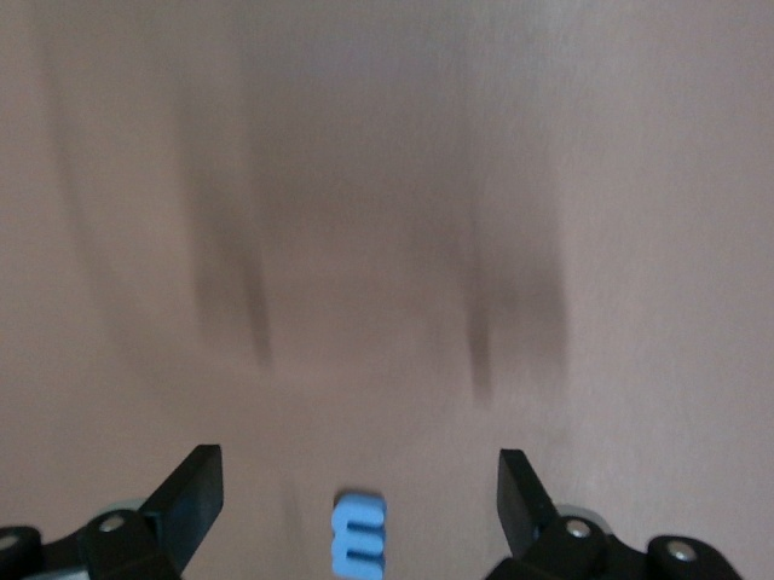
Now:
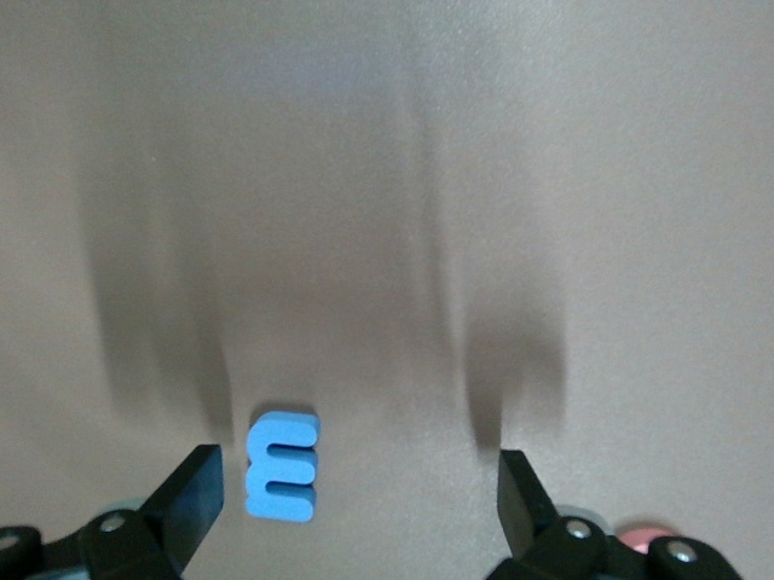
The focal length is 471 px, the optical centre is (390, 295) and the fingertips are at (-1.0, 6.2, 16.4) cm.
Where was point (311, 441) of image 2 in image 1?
[380, 521]
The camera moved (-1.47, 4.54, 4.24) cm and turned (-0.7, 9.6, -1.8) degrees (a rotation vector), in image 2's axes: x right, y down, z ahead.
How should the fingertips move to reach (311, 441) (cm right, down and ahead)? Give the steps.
Match in image 1: (380, 521)
Lens distortion: small
With the camera's turn undone = (380, 521) rotated by (0.7, -9.6, 1.8) degrees = (293, 516)
Disparity in y = 516 − 441 = 75 px
Pixels from centre = 516 − 295 = 221 px
Depth = (focal length × move down − pixels from centre × move ahead) / disparity = (471 × 4.54 − 221 × 4.24) / 75 = (2138.34 − 937.04) / 75 = 1201.3 / 75 = 16.0 cm
Right of the camera = (x − centre x) × depth / focal length = (311 − 390) × 16.0 / 471 = -2.7 cm
Down from the camera = (y − centre y) × depth / focal length = (441 − 295) × 16.0 / 471 = 5.0 cm
Offset = (right, down, depth) − fingertips = (-2.7, 5.0, 16.0) − (-1.0, 6.2, 16.4) = (-1.7, -1.2, -0.4) cm
Between the fingers? maybe
